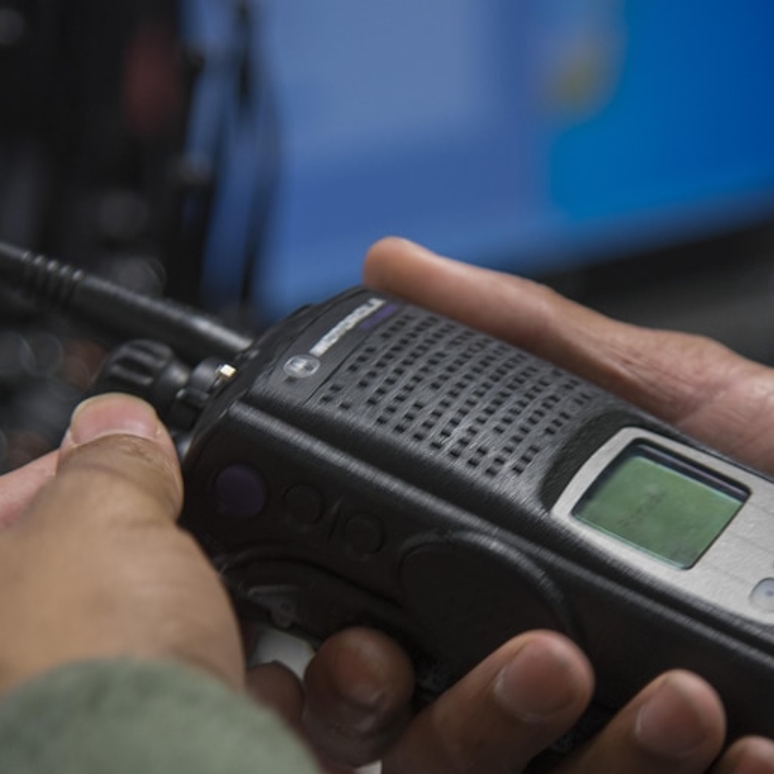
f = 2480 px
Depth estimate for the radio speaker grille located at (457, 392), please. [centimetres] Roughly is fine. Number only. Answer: 40
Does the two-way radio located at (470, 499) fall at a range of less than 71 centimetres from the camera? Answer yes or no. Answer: yes
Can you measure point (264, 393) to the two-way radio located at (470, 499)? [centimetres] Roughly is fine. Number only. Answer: 4
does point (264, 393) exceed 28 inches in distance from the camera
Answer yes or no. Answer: no
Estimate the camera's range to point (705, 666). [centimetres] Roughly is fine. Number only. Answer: 38
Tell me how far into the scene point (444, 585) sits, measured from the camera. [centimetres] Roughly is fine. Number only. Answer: 39
